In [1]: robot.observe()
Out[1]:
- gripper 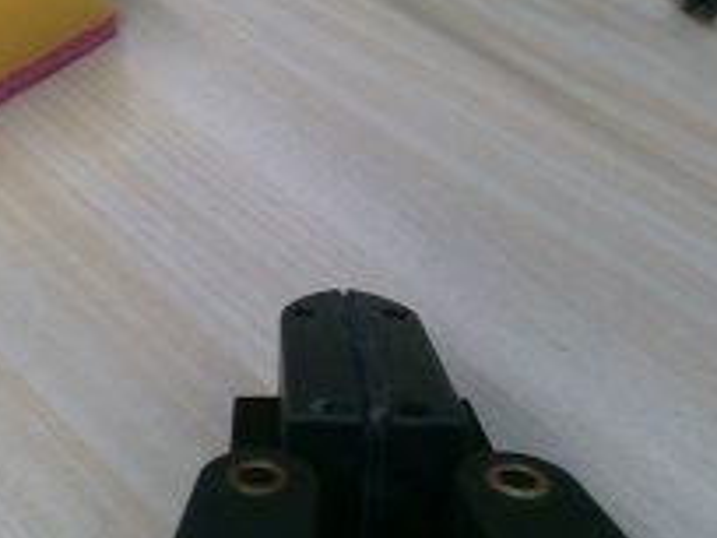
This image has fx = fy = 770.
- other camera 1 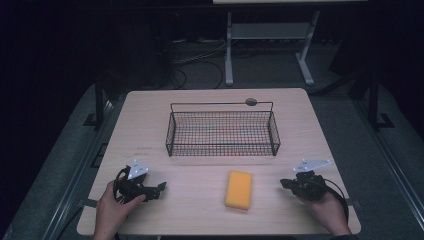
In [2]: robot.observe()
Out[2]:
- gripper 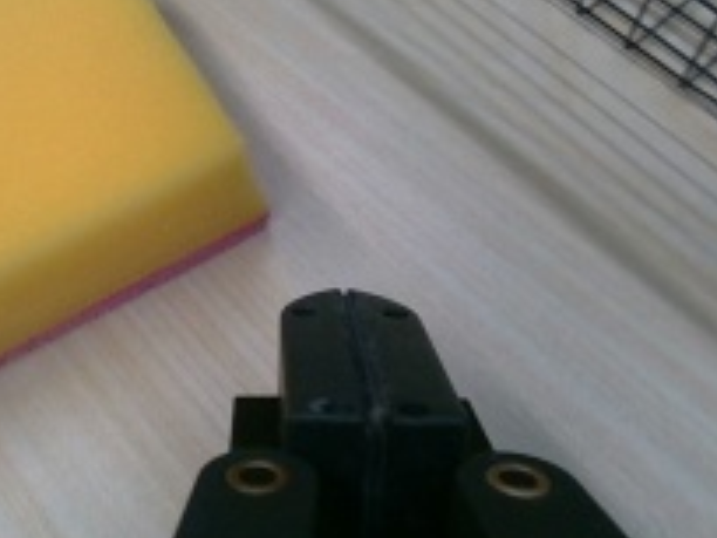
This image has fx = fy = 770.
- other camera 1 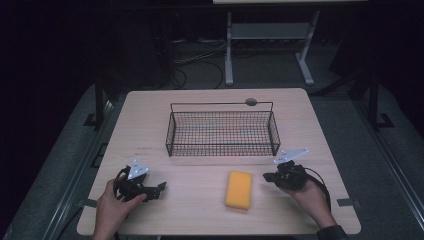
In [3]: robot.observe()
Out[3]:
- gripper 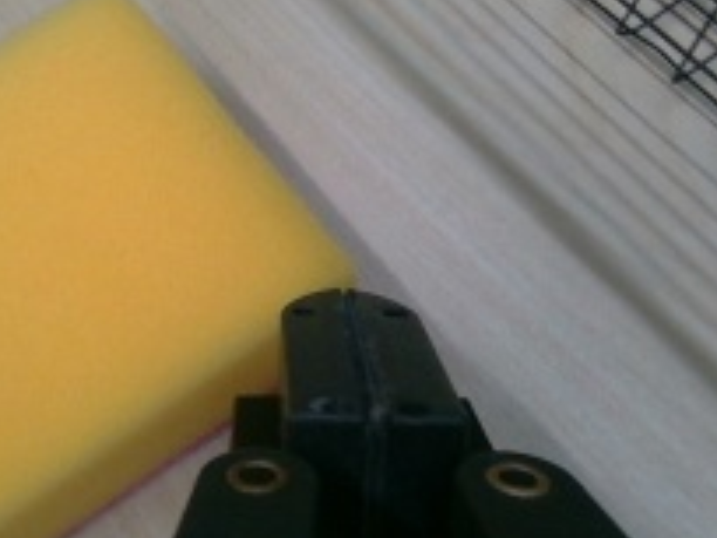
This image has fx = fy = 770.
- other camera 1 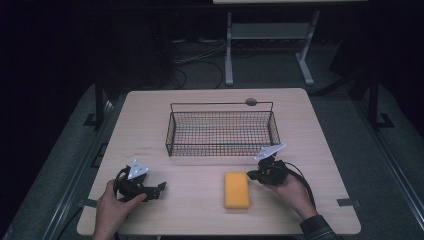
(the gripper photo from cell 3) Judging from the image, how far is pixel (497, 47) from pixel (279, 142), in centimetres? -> About 4.7 centimeters
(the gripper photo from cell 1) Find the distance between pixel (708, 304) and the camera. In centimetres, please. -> About 13.9 centimeters
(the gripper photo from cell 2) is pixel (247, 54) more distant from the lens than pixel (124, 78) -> Yes
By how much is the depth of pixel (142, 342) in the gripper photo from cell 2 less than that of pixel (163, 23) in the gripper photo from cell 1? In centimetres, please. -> 2.3 centimeters
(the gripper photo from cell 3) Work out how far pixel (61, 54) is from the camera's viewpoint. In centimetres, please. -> About 12.7 centimeters
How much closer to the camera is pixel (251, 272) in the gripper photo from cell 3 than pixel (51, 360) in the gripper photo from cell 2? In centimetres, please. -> 3.8 centimeters
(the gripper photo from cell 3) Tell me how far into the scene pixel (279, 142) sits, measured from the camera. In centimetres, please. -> About 14.7 centimeters
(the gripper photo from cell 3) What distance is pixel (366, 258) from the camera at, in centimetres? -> About 13.8 centimeters
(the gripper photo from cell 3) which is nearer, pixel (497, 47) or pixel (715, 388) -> Pixel (715, 388)
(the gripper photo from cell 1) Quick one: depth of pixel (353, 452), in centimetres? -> About 7.4 centimeters
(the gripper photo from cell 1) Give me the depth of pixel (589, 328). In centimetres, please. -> About 13.7 centimeters
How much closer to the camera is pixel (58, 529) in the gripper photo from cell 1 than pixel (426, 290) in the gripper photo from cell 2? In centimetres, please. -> 2.7 centimeters
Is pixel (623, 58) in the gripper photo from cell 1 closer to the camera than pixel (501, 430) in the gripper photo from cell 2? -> No
